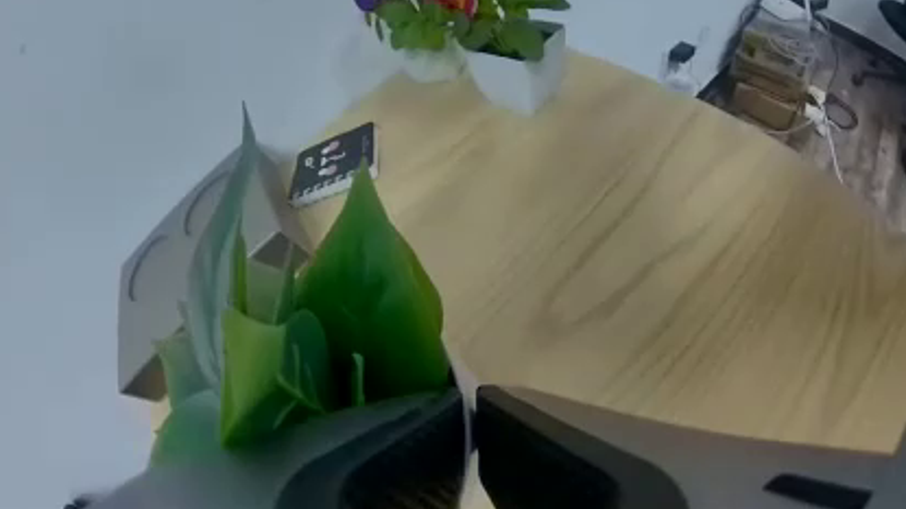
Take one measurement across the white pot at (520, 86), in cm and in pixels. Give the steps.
Actual span ≈ 8.1 cm
Edges: (482, 91), (564, 59)
Span in the image = √((564 − 482)² + (91 − 59)²) = 88 px
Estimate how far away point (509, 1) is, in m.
0.22
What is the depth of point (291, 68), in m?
0.32
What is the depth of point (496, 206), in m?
0.25
